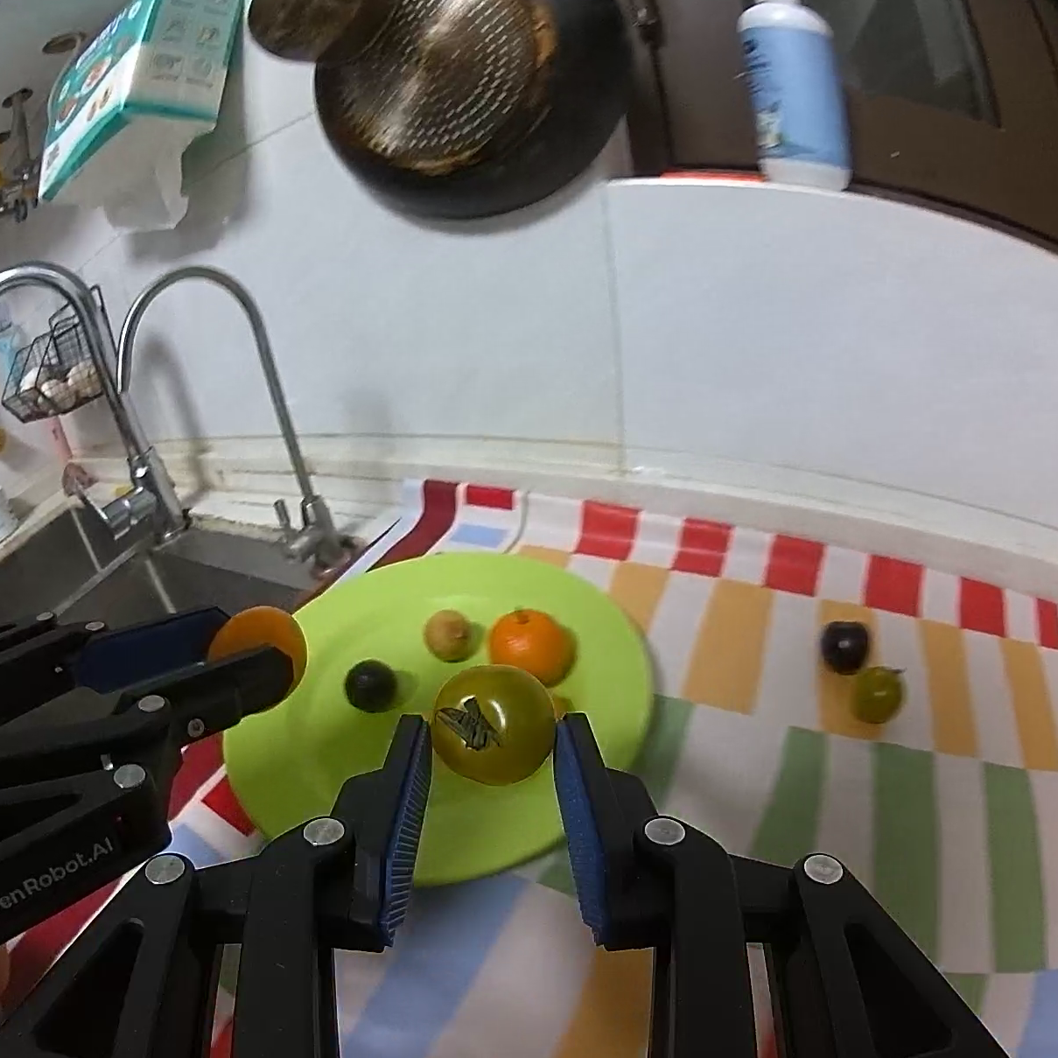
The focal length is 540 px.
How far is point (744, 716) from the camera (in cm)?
24.3
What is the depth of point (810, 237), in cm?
22.2
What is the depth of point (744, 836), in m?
0.191
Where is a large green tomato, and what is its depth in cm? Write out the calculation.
Pixel: (491, 719)
Opposite edges: (492, 665), (492, 784)
Apparent size = 784 − 665 = 119 px
Real size ≈ 2.7 cm
Depth = focal length × real size / apparent size = 540 × 2.7 / 119 = 12.3 cm
